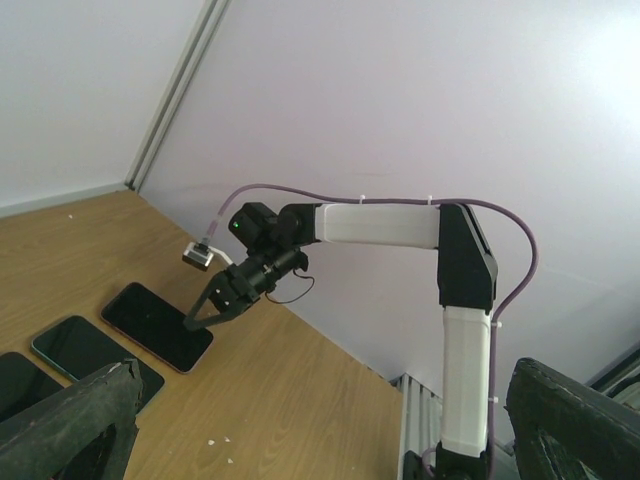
Operator: Report the depth value at the point at column 379, row 209.
1) 208 centimeters 2) 104 centimeters 3) 416 centimeters 4) 52 centimeters
Robot: 4)
Operator: Depth comparison between the point at column 21, row 266 and the point at column 558, row 232: which is farther?
1) the point at column 21, row 266 2) the point at column 558, row 232
Robot: 2)
Operator: How far is the point at column 630, row 236 from where the picture was taken?
1) 68 centimeters 2) 36 centimeters
Robot: 1)
Operator: What is the depth value of the point at column 597, row 388?
1) 317 centimeters 2) 153 centimeters 3) 74 centimeters 4) 655 centimeters
Robot: 3)
Operator: What's the range from the camera to the point at column 341, row 386?
1) 70 centimeters 2) 140 centimeters
Robot: 1)
Operator: How much distance lies between the point at column 597, row 388 and the point at column 630, row 236, point to point?
1) 87 centimeters 2) 61 centimeters 3) 30 centimeters 4) 42 centimeters
Robot: 3)
Operator: What's the camera depth reading for the point at column 216, row 165?
1) 46 centimeters 2) 81 centimeters
Robot: 2)
